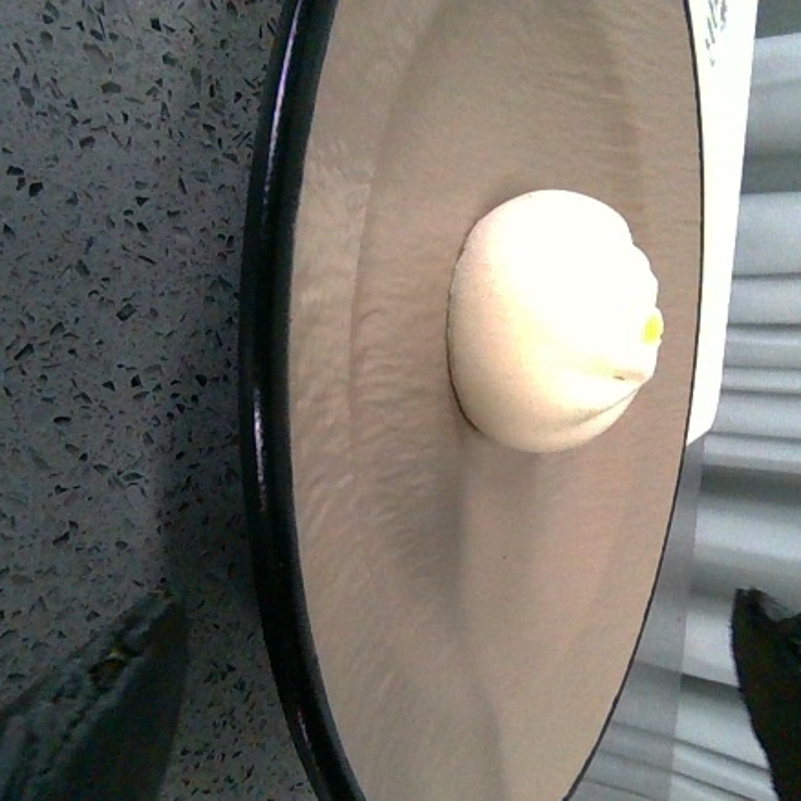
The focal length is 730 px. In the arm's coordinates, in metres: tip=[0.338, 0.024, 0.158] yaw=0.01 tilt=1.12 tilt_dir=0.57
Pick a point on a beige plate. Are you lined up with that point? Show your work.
Beige plate: at (478, 580)
Where the gripper would land, going straight down: (155, 566)
Offset right in the picture ~ 0.081 m
Offset up in the picture ~ -0.013 m
Picture right, in the arm's axes = (cos(yaw), sin(yaw)) = (cos(0.01), sin(0.01)) = (1.000, 0.010)
Picture up, in the arm's axes = (-sin(yaw), cos(yaw)) = (-0.010, 1.000)
Move = offset right * picture right + offset up * picture up = 0.081 * (1.000, 0.010) + (-0.013) * (-0.010, 1.000) = (0.081, -0.012) m
Target = tip + move = (0.338, 0.024) + (0.081, -0.012) = (0.419, 0.012) m
Distance to move = sqrt(0.081**2 + (-0.012)**2) = 0.082 m
Lined up (within 0.02 m)? 0.082 >= 0.02, so no
